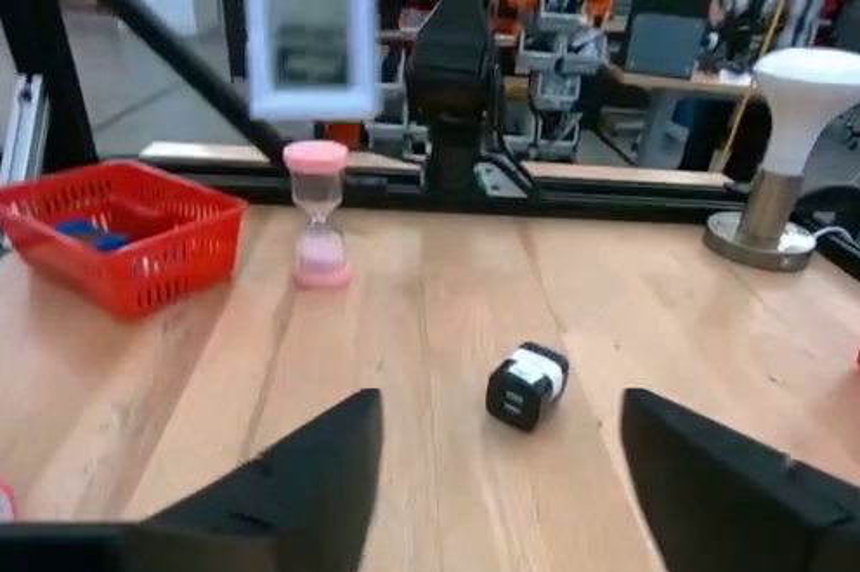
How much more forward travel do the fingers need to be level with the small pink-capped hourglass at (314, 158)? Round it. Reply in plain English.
Estimated 30 cm.
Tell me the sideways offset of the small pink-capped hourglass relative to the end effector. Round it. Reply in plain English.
Estimate: 10 cm left.
